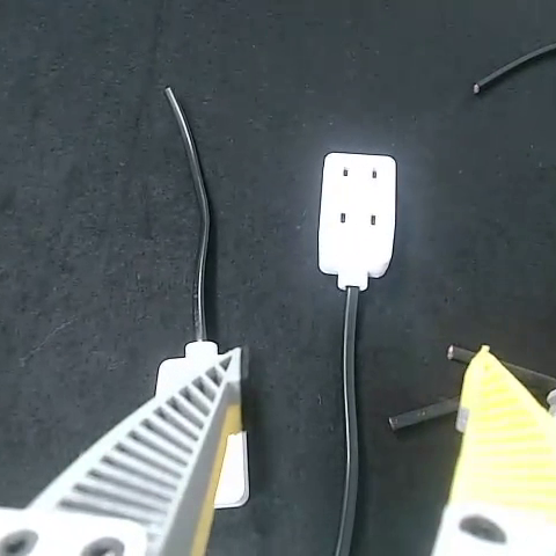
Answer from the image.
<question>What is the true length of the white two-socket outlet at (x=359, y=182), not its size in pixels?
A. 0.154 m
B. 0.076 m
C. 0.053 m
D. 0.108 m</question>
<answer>C</answer>
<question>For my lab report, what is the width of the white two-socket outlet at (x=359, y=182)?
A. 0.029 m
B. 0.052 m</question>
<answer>A</answer>
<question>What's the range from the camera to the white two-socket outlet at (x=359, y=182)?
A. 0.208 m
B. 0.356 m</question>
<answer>A</answer>
